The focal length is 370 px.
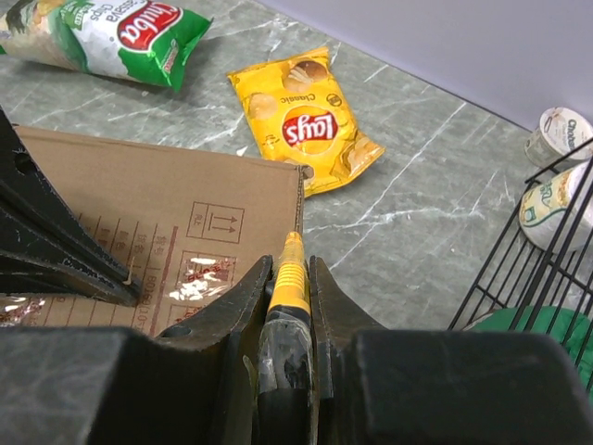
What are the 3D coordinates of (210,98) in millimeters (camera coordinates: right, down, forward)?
(-143, -188, 560)

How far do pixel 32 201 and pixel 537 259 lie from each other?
0.586 meters

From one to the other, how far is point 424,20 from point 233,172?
1.602 ft

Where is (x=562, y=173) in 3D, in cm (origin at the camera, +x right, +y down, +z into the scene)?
(34.0, -6.1, 47.2)

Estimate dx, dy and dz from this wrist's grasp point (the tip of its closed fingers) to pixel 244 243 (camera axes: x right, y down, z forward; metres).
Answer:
(-0.029, -0.005, 0.060)

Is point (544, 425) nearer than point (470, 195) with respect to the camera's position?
Yes

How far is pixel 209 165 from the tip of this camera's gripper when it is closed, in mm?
106

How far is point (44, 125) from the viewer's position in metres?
0.509

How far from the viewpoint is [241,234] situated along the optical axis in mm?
211

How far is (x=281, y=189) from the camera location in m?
0.226

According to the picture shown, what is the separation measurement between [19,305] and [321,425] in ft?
0.615

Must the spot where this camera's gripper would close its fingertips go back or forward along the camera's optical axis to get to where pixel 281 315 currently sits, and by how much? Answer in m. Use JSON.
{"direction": "back", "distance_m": 0.061}

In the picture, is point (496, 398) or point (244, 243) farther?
point (244, 243)

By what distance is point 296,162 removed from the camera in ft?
1.664

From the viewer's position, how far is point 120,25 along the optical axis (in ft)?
1.540

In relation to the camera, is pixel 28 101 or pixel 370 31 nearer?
pixel 28 101

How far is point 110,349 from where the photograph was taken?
33 millimetres

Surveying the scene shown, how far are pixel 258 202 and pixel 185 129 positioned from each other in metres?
0.368

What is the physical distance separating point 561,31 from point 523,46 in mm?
48

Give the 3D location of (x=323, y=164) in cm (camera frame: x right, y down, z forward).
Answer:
(2.9, -7.9, 51.8)

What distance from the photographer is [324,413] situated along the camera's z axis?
6.0 centimetres

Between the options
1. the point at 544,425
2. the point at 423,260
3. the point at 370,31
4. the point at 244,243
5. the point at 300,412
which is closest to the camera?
the point at 544,425

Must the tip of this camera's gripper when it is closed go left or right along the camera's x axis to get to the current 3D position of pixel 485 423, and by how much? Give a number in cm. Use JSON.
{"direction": "right", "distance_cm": 2.0}

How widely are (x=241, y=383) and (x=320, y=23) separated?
2.247ft

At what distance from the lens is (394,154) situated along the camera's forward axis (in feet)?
1.851

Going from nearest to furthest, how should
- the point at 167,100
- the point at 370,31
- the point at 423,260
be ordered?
the point at 423,260 < the point at 167,100 < the point at 370,31

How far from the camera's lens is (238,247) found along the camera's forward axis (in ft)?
0.682
